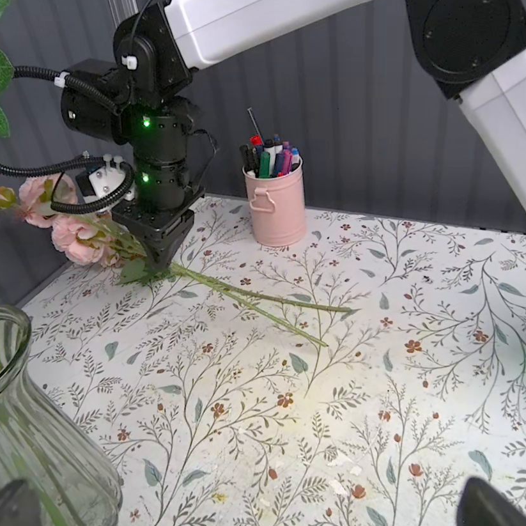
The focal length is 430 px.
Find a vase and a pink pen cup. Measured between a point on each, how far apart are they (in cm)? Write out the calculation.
Vase: at (11, 433), depth ≈ 29.5 cm
Pink pen cup: at (275, 196), depth ≈ 64.9 cm
Gap in the image plane ≈ 28.7 cm
Depth gap = 64.9 - 29.5 = 35.4 cm
Straight-line distance = √(gap in the image plane² + depth gap²) = √(28.7² + 35.4²) = 45.6 cm
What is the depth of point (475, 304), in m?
0.541
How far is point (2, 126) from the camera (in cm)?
30.3
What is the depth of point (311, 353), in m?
0.521
